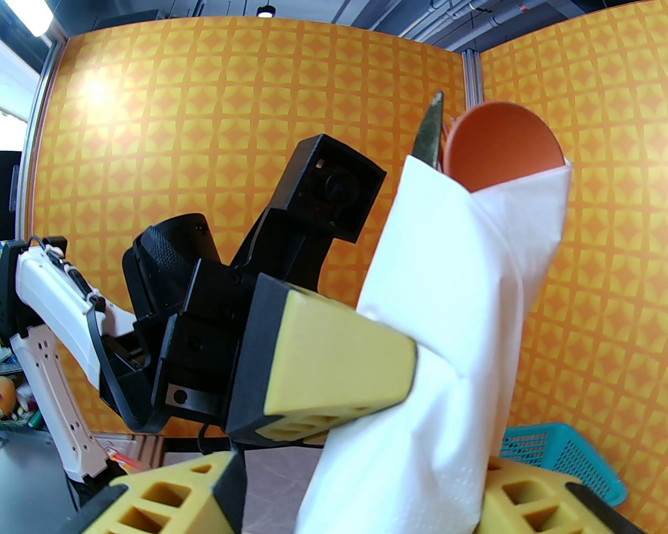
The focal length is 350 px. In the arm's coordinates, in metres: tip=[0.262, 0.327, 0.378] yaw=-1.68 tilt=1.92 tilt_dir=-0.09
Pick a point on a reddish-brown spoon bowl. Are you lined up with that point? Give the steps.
Reddish-brown spoon bowl: at (501, 146)
Spot straight below the gripper: (347, 461)
Gap right in the picture ≈ 0.042 m
Gap up in the picture ≈ 0.012 m
Picture right, in the arm's axes = (cos(yaw), sin(yaw)) = (cos(-1.68), sin(-1.68)) = (-0.109, -0.994)
Picture up, in the arm's axes = (-sin(yaw), cos(yaw)) = (0.994, -0.109)
Move = gap right × picture right + gap up × picture up = 0.042 × (-0.109, -0.994) + 0.012 × (0.994, -0.109) = (0.007, -0.043) m
Goal = tip + move = (0.262, 0.327) + (0.007, -0.043) = (0.269, 0.284) m
Distance to move = √(0.007² + (-0.043)²) = 0.044 m
Lined up (within 0.02 m)? 0.044 ≥ 0.02, so no
